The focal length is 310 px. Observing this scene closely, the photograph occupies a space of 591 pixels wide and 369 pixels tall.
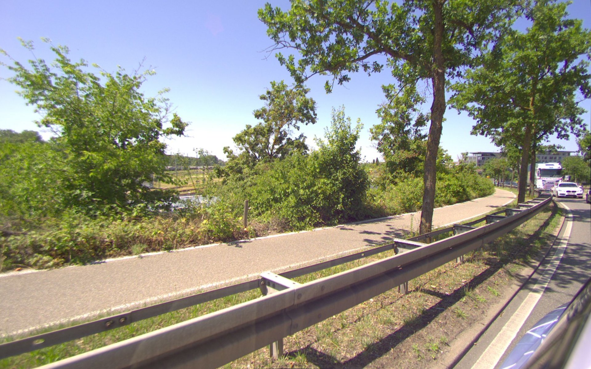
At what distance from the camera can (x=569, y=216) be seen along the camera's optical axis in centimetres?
1227

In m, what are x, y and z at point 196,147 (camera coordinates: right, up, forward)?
(-2.36, 0.81, 7.60)

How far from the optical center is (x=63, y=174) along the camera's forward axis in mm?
6587

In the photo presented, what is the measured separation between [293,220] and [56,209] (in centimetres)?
500

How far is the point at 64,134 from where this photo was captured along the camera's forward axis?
623cm

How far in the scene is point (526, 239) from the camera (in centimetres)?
673

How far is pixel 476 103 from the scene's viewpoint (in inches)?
582

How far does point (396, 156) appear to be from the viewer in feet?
57.0

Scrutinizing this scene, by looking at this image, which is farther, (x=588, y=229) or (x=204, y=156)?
(x=588, y=229)

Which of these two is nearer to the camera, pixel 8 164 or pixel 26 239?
pixel 26 239

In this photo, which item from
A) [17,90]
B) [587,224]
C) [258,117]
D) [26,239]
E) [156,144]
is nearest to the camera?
[26,239]

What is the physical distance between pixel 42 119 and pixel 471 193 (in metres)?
20.7

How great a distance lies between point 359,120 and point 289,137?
24.2 ft

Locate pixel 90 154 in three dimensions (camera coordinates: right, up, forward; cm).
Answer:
(-357, 45, 541)

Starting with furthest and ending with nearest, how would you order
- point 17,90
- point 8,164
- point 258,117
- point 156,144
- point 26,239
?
point 258,117 → point 156,144 → point 17,90 → point 8,164 → point 26,239

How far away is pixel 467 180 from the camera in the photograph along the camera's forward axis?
18174 mm

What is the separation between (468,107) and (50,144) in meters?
16.5

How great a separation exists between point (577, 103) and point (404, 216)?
19.8 meters

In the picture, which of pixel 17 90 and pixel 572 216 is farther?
pixel 572 216

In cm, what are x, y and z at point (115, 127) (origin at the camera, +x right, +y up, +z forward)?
(-372, 108, 646)

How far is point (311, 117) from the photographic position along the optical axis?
15.0 m

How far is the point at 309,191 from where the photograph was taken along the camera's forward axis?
26.3 feet

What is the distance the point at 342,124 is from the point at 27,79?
765 cm
